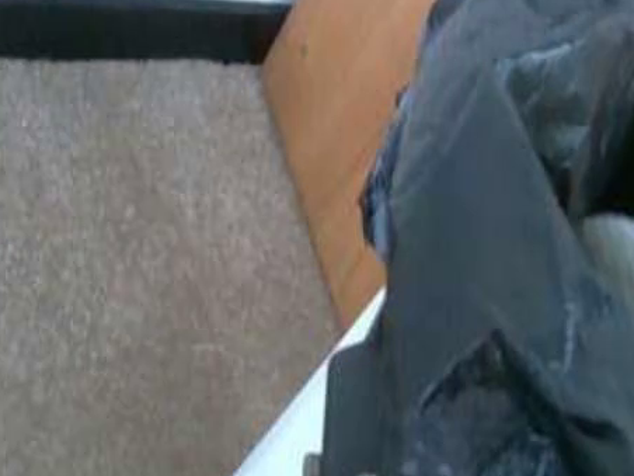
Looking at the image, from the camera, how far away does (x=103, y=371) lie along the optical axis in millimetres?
483

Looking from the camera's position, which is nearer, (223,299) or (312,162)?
(223,299)

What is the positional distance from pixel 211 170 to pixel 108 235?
10.5cm

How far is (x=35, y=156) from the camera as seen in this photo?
0.52m

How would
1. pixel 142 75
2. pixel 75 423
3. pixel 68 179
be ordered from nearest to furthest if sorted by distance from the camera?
pixel 75 423 → pixel 68 179 → pixel 142 75

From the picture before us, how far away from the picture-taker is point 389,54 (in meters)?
0.54

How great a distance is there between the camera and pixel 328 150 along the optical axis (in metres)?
0.60

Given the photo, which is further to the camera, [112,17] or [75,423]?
[112,17]

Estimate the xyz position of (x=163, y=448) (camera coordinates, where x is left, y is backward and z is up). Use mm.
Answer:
(108, -484, -112)

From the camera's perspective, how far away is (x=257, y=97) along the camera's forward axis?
65.5 cm

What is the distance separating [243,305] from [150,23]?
0.18 m

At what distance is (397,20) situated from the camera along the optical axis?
0.53 meters

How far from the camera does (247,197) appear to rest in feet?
2.00

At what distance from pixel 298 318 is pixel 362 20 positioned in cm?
19.1

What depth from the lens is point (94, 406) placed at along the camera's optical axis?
18.57 inches

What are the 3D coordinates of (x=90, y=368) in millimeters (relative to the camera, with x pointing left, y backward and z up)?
(155, -480, -68)

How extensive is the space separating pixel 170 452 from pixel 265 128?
0.26 meters
